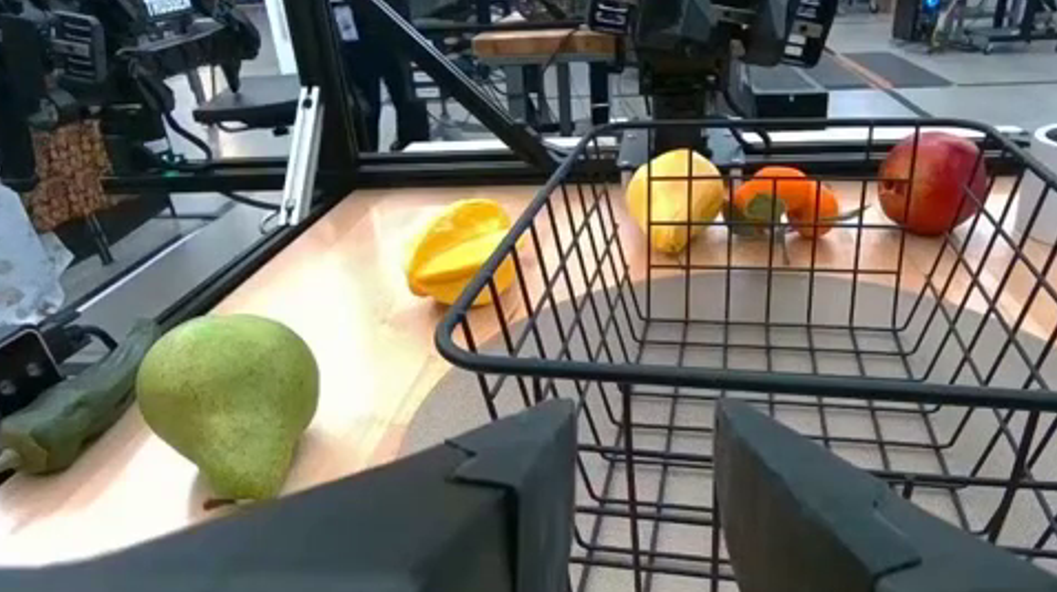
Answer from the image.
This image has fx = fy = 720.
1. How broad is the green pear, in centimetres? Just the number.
8.0
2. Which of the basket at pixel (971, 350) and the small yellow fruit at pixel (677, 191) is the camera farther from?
small yellow fruit
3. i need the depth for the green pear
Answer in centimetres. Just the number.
33.5
